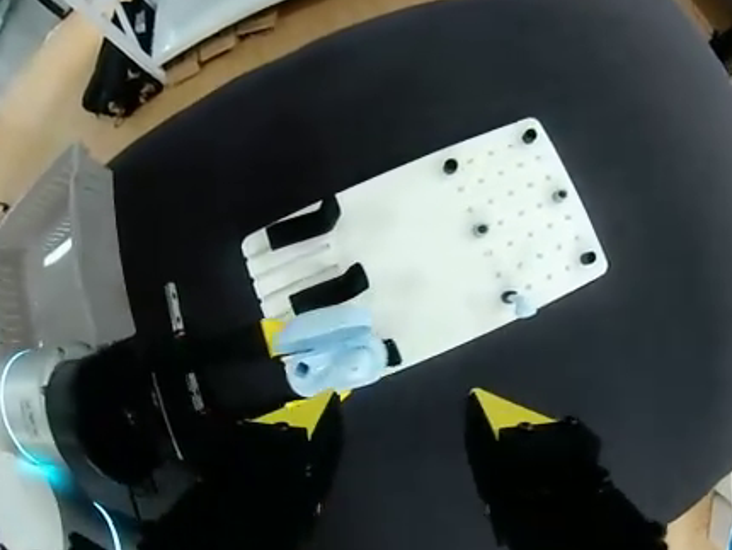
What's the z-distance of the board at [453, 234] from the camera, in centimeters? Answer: I'd estimate 29 cm.
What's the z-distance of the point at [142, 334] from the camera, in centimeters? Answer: I'd estimate 34 cm.
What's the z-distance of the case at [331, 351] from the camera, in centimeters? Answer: I'd estimate 17 cm.
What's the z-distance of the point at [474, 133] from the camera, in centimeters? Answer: I'd estimate 30 cm.
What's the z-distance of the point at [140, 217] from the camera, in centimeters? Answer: I'd estimate 35 cm.
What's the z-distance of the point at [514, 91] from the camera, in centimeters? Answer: I'd estimate 30 cm.
